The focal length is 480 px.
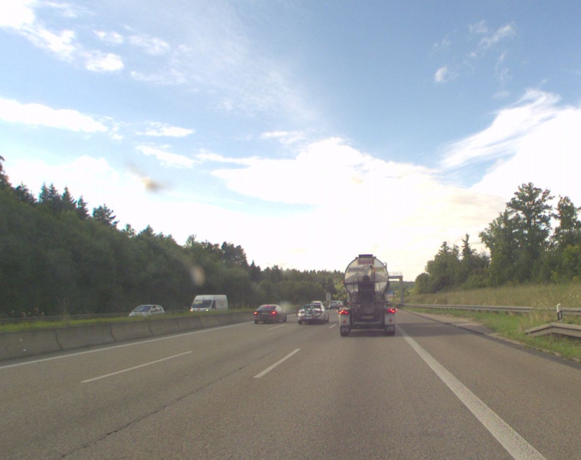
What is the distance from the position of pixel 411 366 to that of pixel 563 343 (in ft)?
17.3

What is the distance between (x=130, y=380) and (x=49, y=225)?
1986 inches

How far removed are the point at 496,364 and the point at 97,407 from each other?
26.4 feet

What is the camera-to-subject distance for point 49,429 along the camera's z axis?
6282mm

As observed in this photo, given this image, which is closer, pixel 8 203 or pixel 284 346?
pixel 284 346

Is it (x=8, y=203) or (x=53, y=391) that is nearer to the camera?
(x=53, y=391)

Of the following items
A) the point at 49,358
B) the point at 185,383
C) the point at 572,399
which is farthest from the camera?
the point at 49,358

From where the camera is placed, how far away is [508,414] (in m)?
5.63

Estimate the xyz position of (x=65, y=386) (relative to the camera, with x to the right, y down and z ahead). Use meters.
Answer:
(-4.17, 2.98, 9.59)

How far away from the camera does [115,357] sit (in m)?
15.0

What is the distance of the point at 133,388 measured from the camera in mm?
9191

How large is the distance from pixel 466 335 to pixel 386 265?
790 centimetres

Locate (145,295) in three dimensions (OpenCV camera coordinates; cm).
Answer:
(-2013, 954, 7260)

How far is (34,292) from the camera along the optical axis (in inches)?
1945

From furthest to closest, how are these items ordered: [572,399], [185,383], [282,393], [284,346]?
[284,346] > [185,383] > [282,393] > [572,399]

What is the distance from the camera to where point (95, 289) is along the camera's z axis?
60.0 meters

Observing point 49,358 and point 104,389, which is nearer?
point 104,389

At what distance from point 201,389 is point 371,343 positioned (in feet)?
29.5

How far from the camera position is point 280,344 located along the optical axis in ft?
58.0

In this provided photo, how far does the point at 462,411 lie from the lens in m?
5.99

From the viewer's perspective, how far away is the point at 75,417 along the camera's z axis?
6.93m

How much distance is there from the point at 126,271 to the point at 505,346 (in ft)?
200

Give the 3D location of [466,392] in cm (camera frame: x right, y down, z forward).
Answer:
(287, 258, 726)
